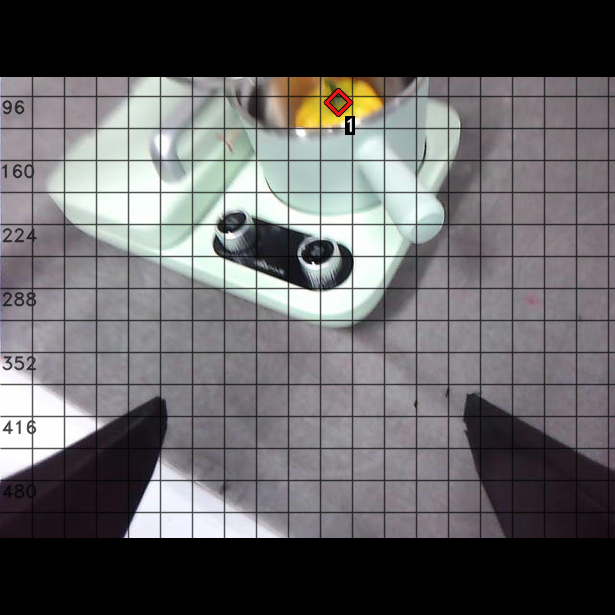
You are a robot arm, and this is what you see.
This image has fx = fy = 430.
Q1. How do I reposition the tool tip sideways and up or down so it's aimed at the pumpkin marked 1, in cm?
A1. 1.9 cm to the right and 9.9 cm up

